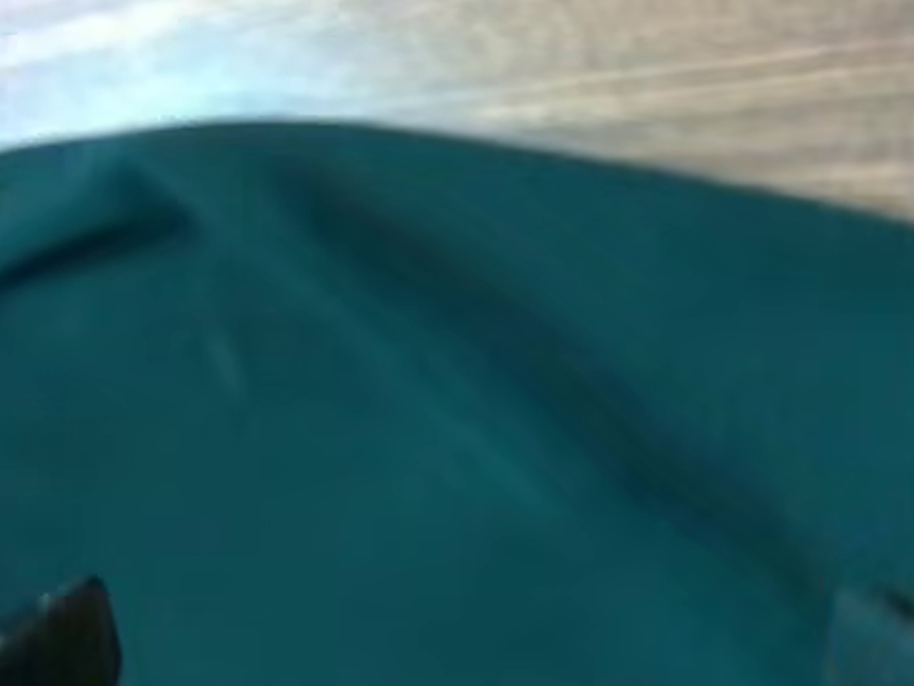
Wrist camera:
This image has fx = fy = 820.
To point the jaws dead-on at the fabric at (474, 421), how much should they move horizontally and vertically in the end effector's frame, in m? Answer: Left 0.004 m and down 0.028 m.
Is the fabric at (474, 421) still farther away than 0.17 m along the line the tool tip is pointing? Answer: No.
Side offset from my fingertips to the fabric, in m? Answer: Left 0.004 m.
